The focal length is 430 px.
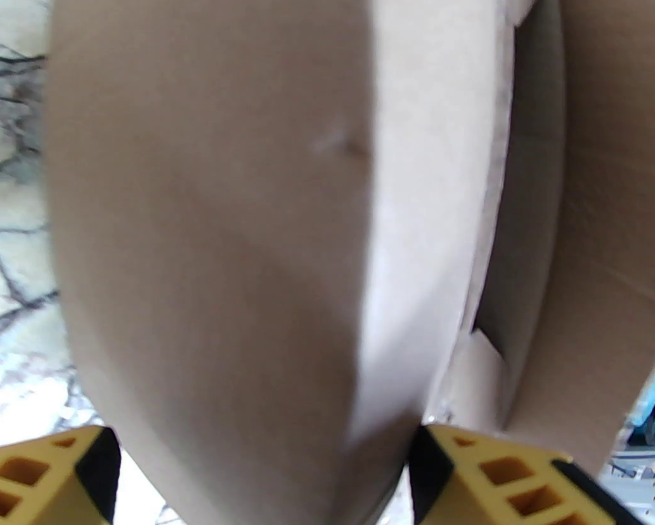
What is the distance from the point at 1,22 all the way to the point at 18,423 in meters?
0.210

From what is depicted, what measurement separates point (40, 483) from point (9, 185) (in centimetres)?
16.1

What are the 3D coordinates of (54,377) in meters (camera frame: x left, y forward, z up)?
(0.131, 0.170, -0.059)

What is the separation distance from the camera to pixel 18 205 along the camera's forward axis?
0.160 metres

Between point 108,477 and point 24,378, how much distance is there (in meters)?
0.122

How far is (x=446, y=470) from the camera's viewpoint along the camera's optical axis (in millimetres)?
75

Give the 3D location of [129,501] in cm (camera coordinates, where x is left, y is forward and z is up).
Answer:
(10.6, 19.3, -14.0)

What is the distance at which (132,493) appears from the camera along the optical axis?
19.5 cm

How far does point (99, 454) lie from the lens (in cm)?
7.6

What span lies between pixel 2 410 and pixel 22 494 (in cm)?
14.3

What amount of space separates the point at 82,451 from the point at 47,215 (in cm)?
13.8

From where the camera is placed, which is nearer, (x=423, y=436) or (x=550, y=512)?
(x=550, y=512)

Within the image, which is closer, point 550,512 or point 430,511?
point 550,512

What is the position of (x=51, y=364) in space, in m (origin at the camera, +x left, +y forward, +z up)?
(0.132, 0.169, -0.052)

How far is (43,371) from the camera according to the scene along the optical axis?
16.6 cm

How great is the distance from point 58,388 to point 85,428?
123mm

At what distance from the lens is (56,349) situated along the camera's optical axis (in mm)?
172

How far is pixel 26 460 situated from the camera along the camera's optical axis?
0.062 meters

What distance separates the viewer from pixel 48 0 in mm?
160

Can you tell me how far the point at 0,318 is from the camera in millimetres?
151
